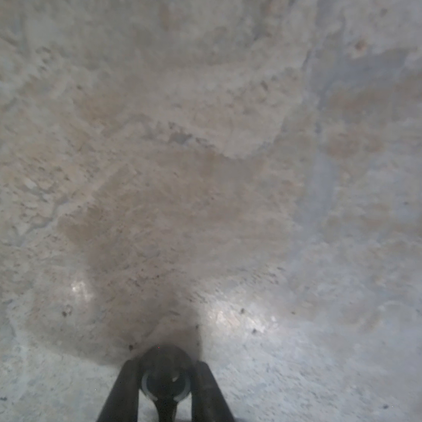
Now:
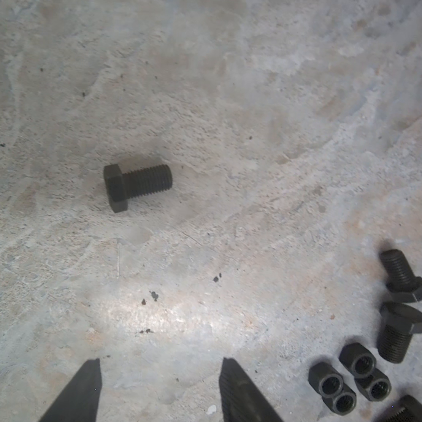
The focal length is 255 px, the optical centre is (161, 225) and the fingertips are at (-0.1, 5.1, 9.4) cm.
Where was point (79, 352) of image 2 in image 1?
out of view
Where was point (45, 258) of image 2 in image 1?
out of view
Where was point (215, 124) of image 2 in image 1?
[335, 389]
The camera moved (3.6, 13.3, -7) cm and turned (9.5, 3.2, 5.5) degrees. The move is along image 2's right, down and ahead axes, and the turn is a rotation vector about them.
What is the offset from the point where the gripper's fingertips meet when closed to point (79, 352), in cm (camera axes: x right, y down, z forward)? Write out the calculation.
Match in image 1: out of view, so can't triangulate
Depth by eye ~ 18.2 cm
Right of the camera ~ -5.8 cm
Down from the camera ~ 8.4 cm
Offset = (right, down, depth) - fingertips = (-5.8, 8.4, 18.2) - (-0.1, 5.1, 9.4) = (-5.7, 3.3, 8.8) cm
Would the fingertips close on that exact spot? no
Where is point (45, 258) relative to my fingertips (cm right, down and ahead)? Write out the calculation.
Match in image 1: out of view, so can't triangulate
Depth by eye ~ 17.0 cm
Right of the camera ~ -7.7 cm
Down from the camera ~ 2.0 cm
Offset = (right, down, depth) - fingertips = (-7.7, 2.0, 17.0) - (-0.1, 5.1, 9.4) = (-7.6, -3.1, 7.6) cm
Would the fingertips close on that exact spot? no
